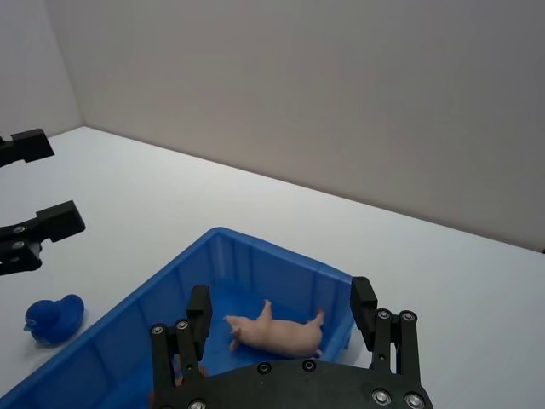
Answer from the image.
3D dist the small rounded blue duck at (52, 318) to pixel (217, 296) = 0.160 meters.
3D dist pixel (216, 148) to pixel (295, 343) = 0.448 meters.
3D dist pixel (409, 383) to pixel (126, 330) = 0.249 meters.
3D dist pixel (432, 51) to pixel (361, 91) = 0.096 meters.
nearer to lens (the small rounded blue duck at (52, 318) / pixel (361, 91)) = The small rounded blue duck at (52, 318).
